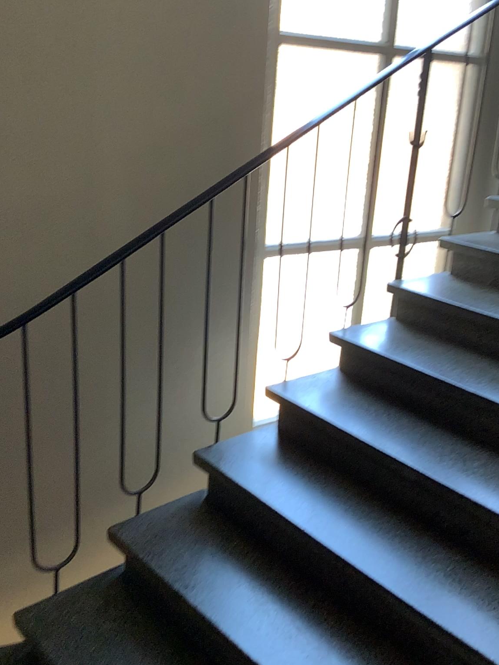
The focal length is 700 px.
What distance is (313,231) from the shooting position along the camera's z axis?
3042 millimetres

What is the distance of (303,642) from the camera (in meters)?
1.79

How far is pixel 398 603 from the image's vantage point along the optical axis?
5.79 ft

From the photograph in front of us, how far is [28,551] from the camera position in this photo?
2.54 m

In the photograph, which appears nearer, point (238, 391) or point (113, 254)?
point (113, 254)

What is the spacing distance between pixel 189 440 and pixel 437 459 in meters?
1.08

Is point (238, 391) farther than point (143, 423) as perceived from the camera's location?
Yes

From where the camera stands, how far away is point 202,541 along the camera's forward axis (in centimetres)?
218

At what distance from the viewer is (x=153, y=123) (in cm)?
230

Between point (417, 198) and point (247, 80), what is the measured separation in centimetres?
129

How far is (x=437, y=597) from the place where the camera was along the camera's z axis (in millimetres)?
1765

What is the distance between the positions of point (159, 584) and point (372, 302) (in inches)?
69.6

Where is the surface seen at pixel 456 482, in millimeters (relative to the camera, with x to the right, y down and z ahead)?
(591, 427, 1993)

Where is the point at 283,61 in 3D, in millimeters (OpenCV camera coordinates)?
(142, -1120, 2817)

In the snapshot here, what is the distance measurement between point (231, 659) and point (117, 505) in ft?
3.22

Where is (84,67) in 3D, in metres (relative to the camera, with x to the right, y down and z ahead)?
(-0.51, -0.82, 2.12)

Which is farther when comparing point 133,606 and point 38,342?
point 38,342

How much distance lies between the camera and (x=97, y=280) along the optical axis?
2384 mm

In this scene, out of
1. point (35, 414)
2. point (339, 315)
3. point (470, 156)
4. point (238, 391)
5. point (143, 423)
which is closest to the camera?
point (35, 414)

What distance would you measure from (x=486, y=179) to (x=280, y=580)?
2445 millimetres

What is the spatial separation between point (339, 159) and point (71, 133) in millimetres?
1172

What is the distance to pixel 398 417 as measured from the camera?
7.83 feet

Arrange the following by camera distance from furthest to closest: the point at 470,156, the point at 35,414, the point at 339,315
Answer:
the point at 470,156, the point at 339,315, the point at 35,414
